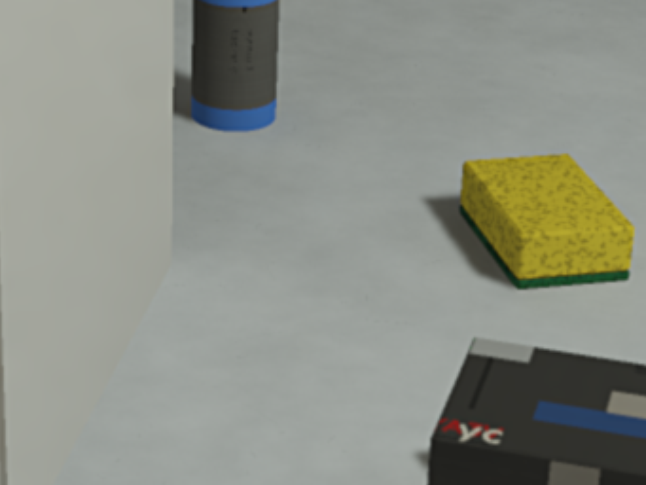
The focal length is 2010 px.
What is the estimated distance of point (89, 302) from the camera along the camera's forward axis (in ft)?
3.116

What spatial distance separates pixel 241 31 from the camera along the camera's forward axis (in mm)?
1271

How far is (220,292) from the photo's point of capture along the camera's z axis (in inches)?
43.16

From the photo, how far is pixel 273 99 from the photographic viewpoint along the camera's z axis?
1.310m

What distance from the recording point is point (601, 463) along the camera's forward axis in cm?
56.5
